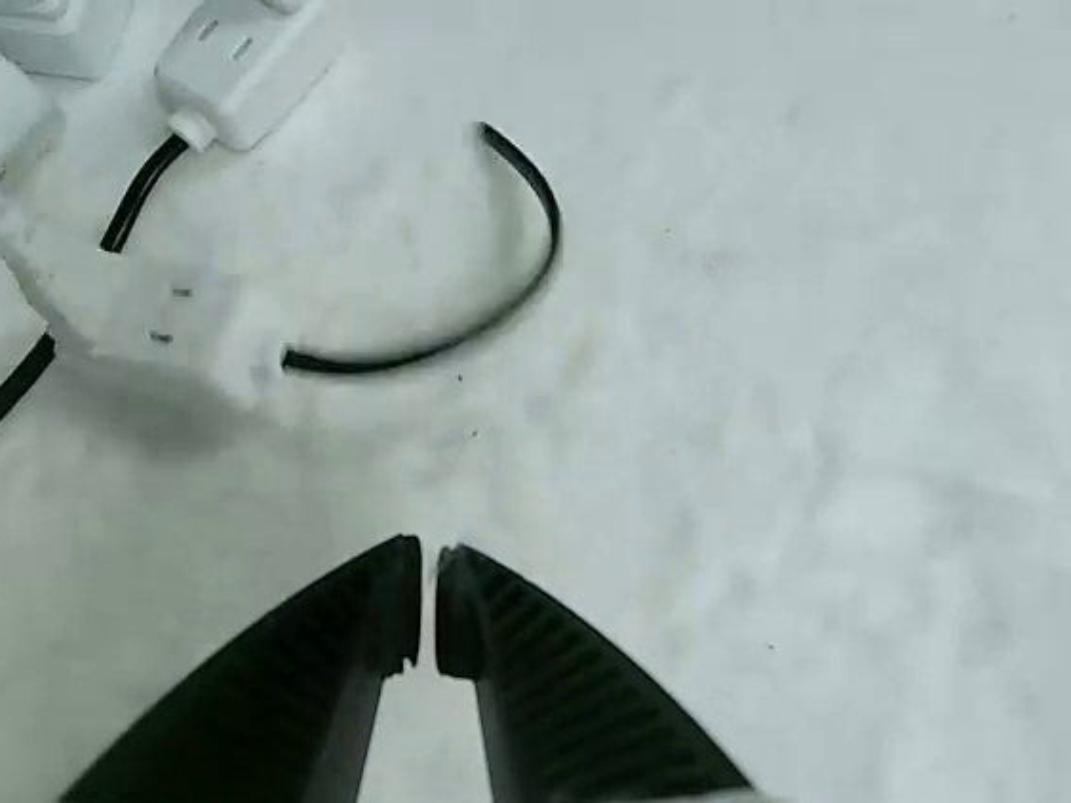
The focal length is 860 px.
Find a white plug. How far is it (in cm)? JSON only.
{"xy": [244, 58], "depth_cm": 23.4}
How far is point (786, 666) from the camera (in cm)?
18.5
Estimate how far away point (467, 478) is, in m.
0.205
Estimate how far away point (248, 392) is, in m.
0.193
